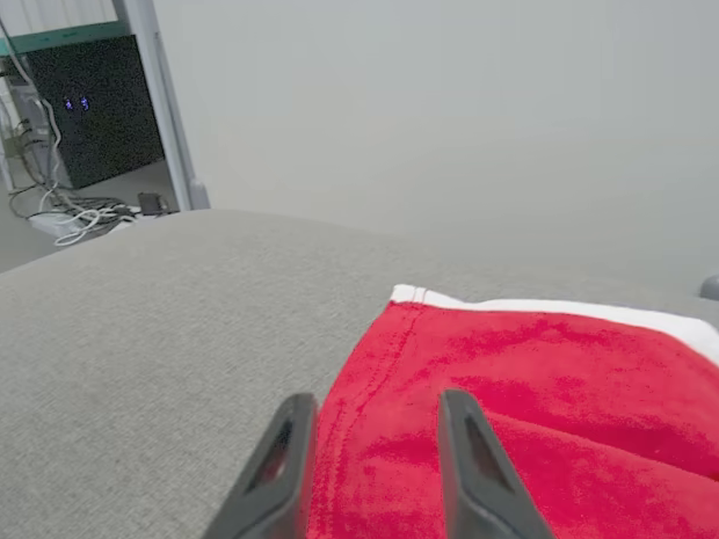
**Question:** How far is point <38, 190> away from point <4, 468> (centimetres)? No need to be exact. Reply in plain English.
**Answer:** A string stretched from point <38, 190> to point <4, 468> would measure 211 cm.

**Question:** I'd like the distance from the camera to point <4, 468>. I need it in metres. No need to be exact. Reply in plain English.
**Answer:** Point <4, 468> has a depth from the camera of 0.27 m.

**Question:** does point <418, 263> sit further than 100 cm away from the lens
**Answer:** No

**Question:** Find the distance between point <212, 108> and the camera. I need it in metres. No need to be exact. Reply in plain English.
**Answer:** The distance from the camera to point <212, 108> is 1.13 m.

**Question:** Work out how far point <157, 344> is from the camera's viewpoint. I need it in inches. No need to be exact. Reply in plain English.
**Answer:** Measured from the camera, point <157, 344> is 14 in away.

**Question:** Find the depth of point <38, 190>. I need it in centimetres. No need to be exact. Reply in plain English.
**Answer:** Point <38, 190> has a depth from the camera of 210 cm.

